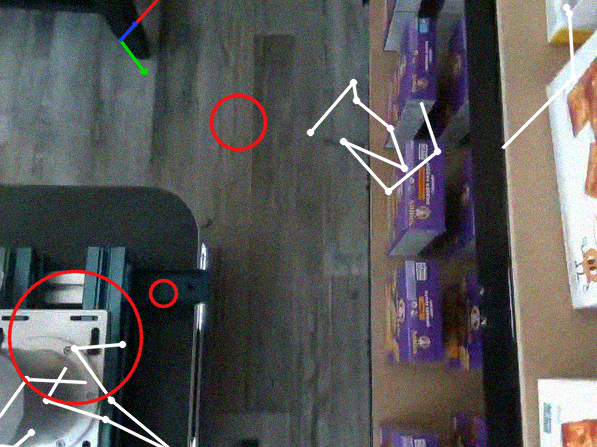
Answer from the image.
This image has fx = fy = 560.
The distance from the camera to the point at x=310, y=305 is 1050mm.
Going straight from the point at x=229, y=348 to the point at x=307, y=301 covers 167mm.
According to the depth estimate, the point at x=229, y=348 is 1037mm from the camera.
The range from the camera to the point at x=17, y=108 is 1141mm.
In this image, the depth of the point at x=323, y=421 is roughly 1006mm.
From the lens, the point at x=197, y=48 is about 1157mm away.
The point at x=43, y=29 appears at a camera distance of 1172mm.
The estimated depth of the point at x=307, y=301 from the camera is 1051mm.
